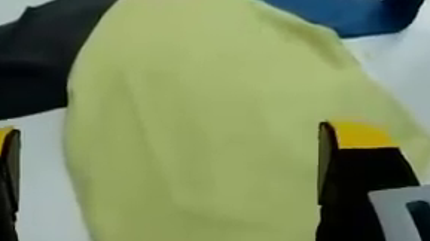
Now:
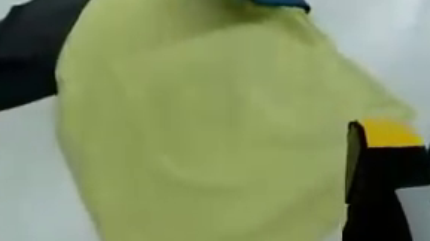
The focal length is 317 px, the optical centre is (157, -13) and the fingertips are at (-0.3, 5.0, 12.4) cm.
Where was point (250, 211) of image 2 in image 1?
out of view
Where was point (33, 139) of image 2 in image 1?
[39, 152]
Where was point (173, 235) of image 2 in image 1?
out of view
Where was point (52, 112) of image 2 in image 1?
[61, 125]
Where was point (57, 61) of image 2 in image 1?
[70, 70]
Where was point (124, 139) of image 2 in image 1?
[134, 159]
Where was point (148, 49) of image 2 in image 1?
[168, 63]
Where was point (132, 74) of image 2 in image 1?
[149, 89]
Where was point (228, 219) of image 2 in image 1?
out of view
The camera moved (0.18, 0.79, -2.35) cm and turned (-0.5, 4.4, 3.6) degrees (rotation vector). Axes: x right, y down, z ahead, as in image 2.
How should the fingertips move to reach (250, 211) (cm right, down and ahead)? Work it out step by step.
Match in image 1: out of view, so can't triangulate
Estimated depth ~ 20.2 cm
Right of the camera ~ 7.6 cm
Down from the camera ~ 18.3 cm
From the fingertips = (right, down, depth) - fingertips = (7.6, 18.3, 20.2) - (-0.3, 5.0, 12.4) = (7.9, 13.3, 7.8) cm
Between the fingers? no
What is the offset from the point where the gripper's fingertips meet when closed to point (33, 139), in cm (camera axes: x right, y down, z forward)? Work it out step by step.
Match in image 1: (39, 152)
Lens distortion: too large to triangulate
Estimated depth ~ 24.1 cm
Right of the camera ~ -10.9 cm
Down from the camera ~ 13.4 cm
From the fingertips = (right, down, depth) - fingertips = (-10.9, 13.4, 24.1) - (-0.3, 5.0, 12.4) = (-10.6, 8.4, 11.7) cm
Between the fingers? no
